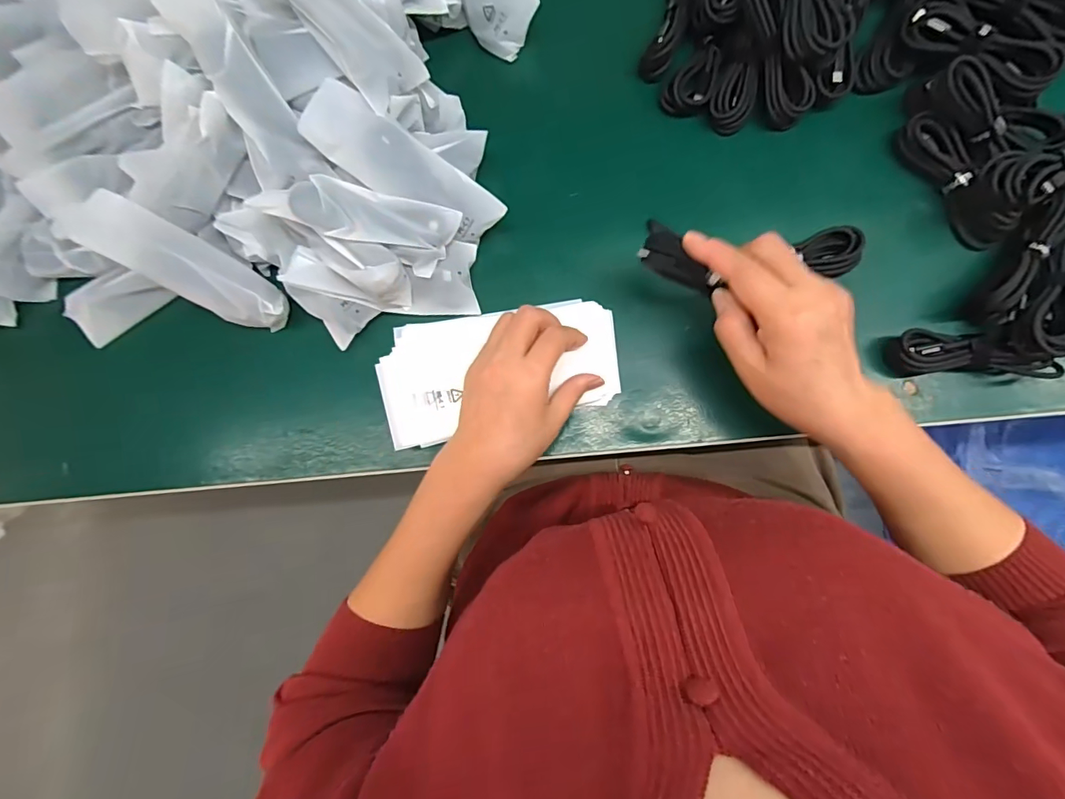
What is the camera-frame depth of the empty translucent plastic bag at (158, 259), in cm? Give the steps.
Edges: (68, 207), (287, 319)
Actual size across the line of sight ≈ 19.2 cm
Size in the image = √((287 - 68)² + (319 - 207)²) = 246 px
Focal length ≈ 470 px
Depth = focal length · actual size / size in the image = 470 · 19.2 / 246 = 36.7 cm
